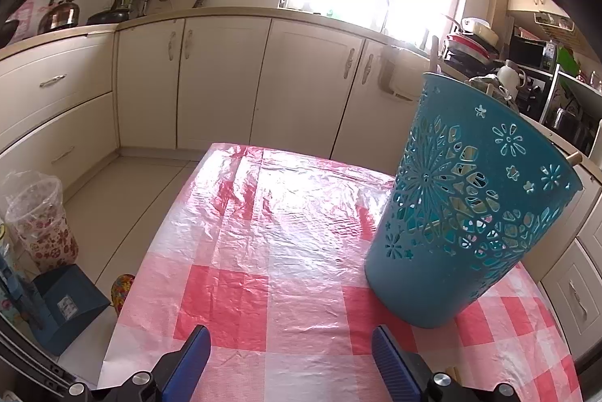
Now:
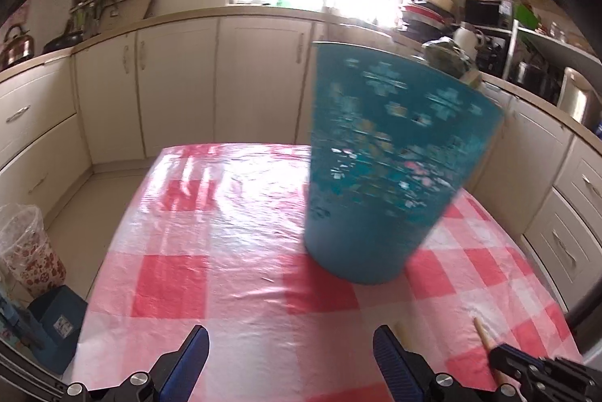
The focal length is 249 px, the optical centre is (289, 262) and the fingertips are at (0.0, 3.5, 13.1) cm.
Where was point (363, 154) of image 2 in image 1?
[468, 206]
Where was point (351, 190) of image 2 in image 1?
[443, 238]
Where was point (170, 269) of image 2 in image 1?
[223, 286]
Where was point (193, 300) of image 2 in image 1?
[250, 328]
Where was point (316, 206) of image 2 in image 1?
[396, 244]
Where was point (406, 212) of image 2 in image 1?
[487, 268]
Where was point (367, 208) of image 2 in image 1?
[452, 258]
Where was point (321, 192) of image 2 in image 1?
[409, 232]
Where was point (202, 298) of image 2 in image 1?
[261, 326]
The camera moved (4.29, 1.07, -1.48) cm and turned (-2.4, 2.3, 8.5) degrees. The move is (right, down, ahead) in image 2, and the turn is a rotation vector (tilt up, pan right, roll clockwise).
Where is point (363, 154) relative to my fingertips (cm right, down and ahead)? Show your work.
In image 1: (468, 206)
Lens distortion: too large to triangulate
Estimated depth ≈ 11.7 cm
Right of the camera ≈ 3.9 cm
Down from the camera ≈ -5.6 cm
Offset = (right, down, depth) − fingertips = (3.9, -5.6, 11.7) − (0.0, 3.5, 13.1) = (3.9, -9.1, -1.4) cm
Is that point where the fingertips would close? no
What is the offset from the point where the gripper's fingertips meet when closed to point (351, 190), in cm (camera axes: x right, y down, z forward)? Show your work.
In image 1: (443, 238)
Lens distortion: too large to triangulate
Estimated depth ≈ 13.7 cm
Right of the camera ≈ 3.6 cm
Down from the camera ≈ -4.2 cm
Offset = (right, down, depth) − fingertips = (3.6, -4.2, 13.7) − (0.0, 3.5, 13.1) = (3.6, -7.7, 0.6) cm
Is that point where the fingertips would close? no
